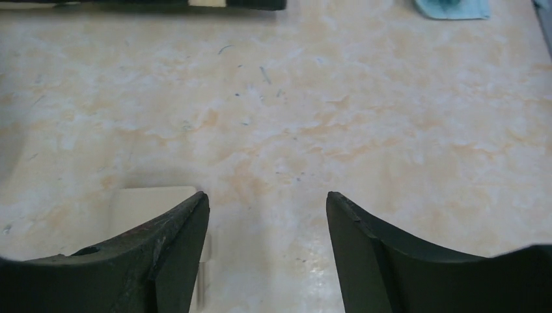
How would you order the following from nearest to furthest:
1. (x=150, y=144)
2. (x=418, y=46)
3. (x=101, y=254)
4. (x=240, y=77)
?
(x=101, y=254) → (x=150, y=144) → (x=240, y=77) → (x=418, y=46)

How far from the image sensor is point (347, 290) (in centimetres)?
11.0

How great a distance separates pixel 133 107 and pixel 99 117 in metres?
0.033

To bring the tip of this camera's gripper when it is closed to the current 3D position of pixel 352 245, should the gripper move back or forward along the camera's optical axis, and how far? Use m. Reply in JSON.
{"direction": "back", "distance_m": 0.046}

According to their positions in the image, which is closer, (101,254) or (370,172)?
(101,254)

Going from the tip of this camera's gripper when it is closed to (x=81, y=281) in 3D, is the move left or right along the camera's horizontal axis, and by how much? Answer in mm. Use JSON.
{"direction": "left", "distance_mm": 31}

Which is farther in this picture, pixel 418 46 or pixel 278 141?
pixel 418 46

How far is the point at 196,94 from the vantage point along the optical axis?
0.963 ft

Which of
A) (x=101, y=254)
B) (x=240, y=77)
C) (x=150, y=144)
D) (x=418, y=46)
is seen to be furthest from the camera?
(x=418, y=46)

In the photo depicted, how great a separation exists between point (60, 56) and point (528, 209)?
0.518 meters

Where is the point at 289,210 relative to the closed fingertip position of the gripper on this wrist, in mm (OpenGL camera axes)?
(17, -29, -120)

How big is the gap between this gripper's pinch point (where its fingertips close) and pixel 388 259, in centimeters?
8.4

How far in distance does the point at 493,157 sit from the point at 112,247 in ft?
1.214

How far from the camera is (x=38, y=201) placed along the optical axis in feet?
0.809

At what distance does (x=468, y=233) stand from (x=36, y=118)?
17.31 inches

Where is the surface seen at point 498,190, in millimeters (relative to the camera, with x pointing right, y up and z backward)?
(238, -34, -299)

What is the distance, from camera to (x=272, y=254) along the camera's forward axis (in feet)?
0.838

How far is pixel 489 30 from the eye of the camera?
365 mm

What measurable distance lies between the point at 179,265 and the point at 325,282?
186mm

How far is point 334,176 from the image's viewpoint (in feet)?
0.931

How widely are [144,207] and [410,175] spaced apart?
0.262 metres

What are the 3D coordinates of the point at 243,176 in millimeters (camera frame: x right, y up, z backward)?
(-31, -17, -274)

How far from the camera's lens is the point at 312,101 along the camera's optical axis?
30.6 centimetres

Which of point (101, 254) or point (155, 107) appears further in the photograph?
point (155, 107)

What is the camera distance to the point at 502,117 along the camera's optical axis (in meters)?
0.327

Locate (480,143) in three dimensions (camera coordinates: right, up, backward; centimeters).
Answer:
(23.0, 1.6, -31.3)

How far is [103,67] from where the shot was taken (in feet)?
0.954
